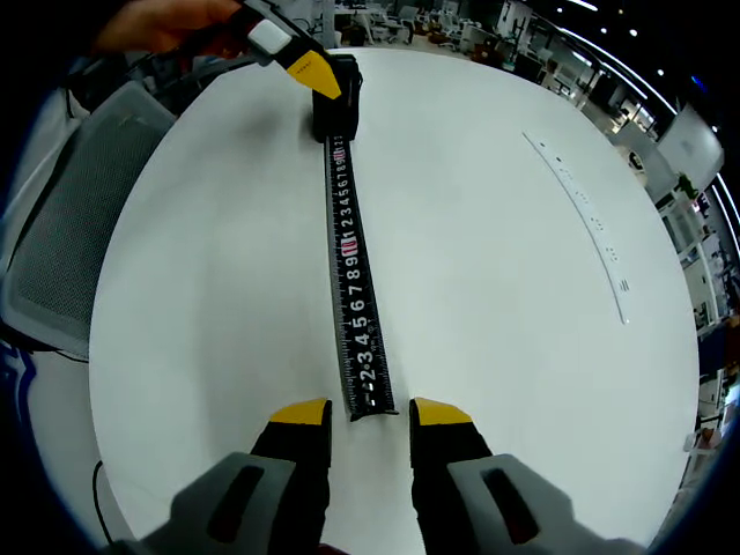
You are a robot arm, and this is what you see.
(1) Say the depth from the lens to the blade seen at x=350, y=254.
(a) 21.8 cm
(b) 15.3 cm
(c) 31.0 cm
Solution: (b) 15.3 cm
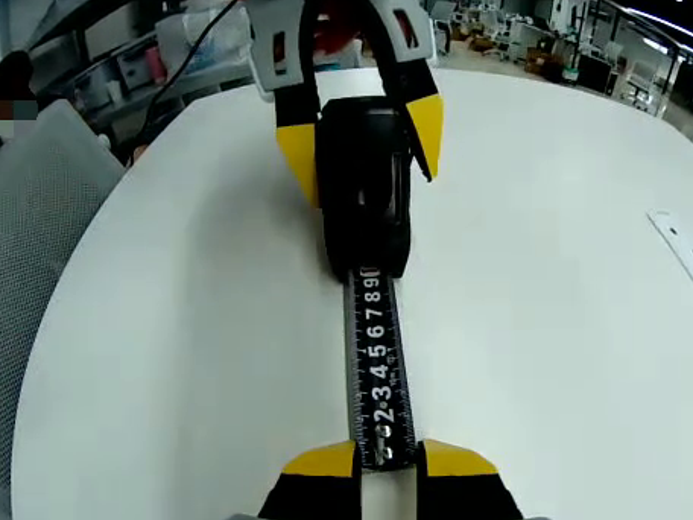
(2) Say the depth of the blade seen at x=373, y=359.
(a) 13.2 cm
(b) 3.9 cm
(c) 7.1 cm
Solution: (a) 13.2 cm
